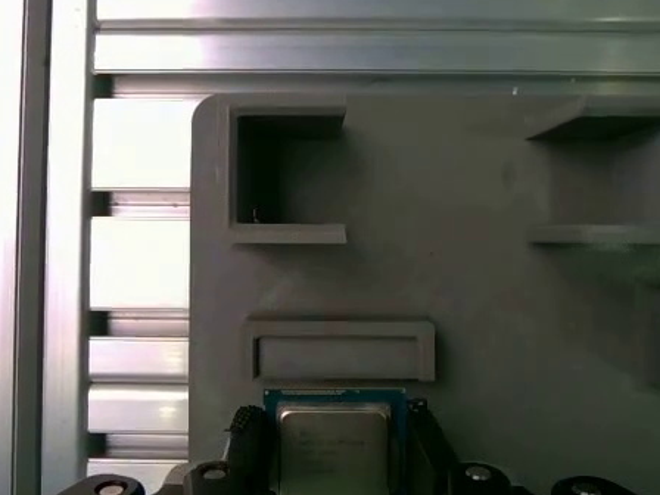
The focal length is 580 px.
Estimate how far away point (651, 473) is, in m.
0.182
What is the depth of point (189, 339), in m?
0.185
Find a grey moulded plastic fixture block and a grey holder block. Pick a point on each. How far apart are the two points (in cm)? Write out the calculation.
Grey moulded plastic fixture block: at (629, 177), depth ≈ 17.3 cm
Grey holder block: at (308, 351), depth ≈ 17.6 cm
Gap in the image plane ≈ 11.0 cm
Depth gap = 17.6 − 17.3 = 0.3 cm
Total distance = √(gap in the image plane² + depth gap²) = √(11.0² + 0.3²) = 11.0 cm
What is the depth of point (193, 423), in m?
0.183
